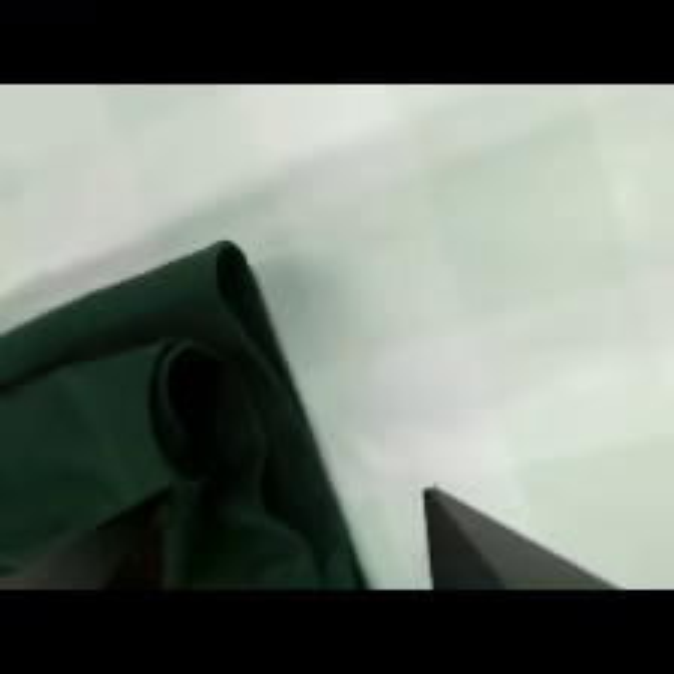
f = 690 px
In this picture, how far from the camera is the spot at pixel (552, 362), in m? Use a full sentence.

Along the camera's viewing axis, the spot at pixel (552, 362) is 0.181 metres out.

ok so the spot at pixel (666, 365) and the spot at pixel (275, 269), which one is further away from the camera in this shot
Use a full sentence.

Depth comparison of the spot at pixel (666, 365) and the spot at pixel (275, 269): the farther is the spot at pixel (275, 269).

Find the depth of the spot at pixel (374, 519). I need it in m. Use a full sentence.

Looking through the camera, the spot at pixel (374, 519) is about 0.211 metres away.

What's the camera depth reading for the spot at pixel (479, 245), in m? Use a full sentence.

Seen from the camera, the spot at pixel (479, 245) lies at a depth of 0.181 metres.

What's the distance from my viewpoint to the spot at pixel (332, 121), in m? Use a full sentence.

The depth of the spot at pixel (332, 121) is 0.187 metres.

Need depth of the spot at pixel (464, 127) from the camera. I need it in m. Use a full sentence.

The spot at pixel (464, 127) sits 0.176 metres from the camera.

Next, the distance between the spot at pixel (275, 269) and the spot at pixel (374, 519). I need it in m. Use a full sentence.

The distance from the spot at pixel (275, 269) to the spot at pixel (374, 519) is 0.081 metres.

Now find how far the spot at pixel (464, 127) is from the spot at pixel (666, 365). I need it in m. Use a full sentence.

The spot at pixel (666, 365) and the spot at pixel (464, 127) sit about 0.078 metres from each other.

